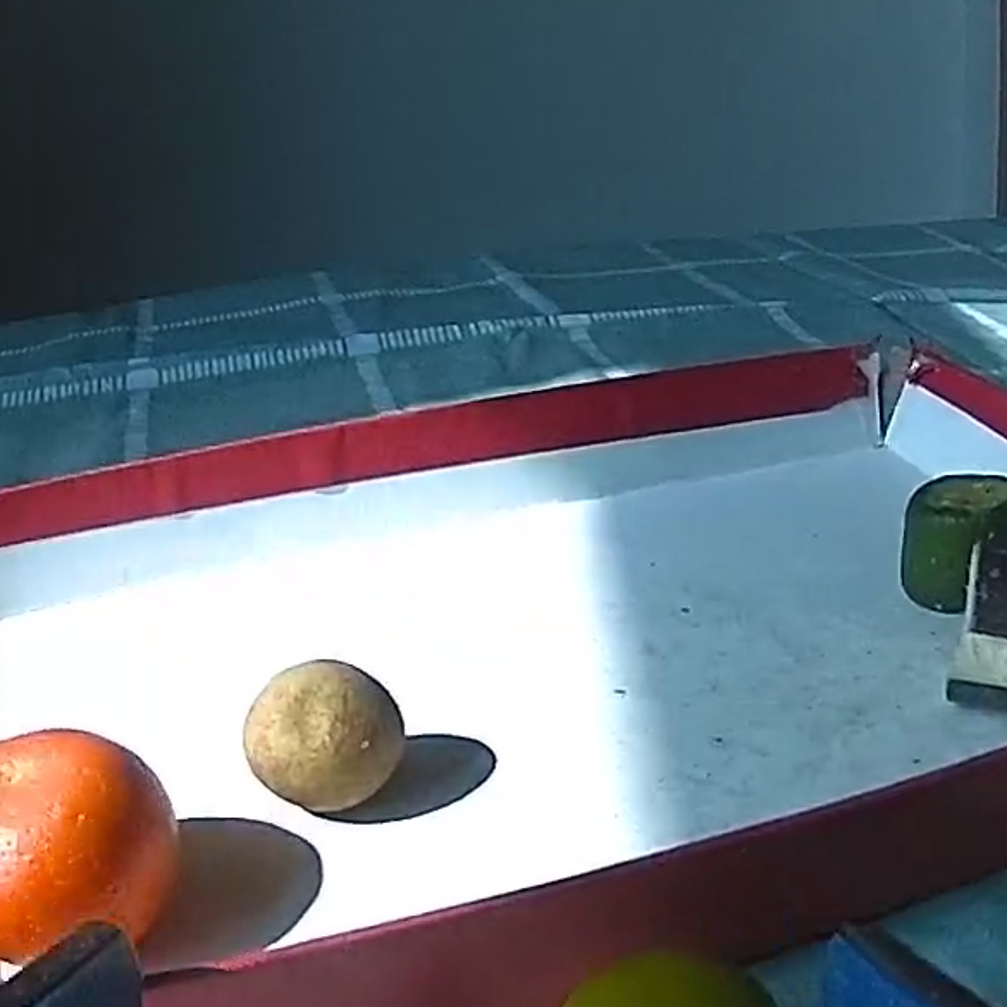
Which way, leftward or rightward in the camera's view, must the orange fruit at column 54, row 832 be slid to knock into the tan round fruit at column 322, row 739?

rightward

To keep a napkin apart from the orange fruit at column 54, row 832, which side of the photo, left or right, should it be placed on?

right

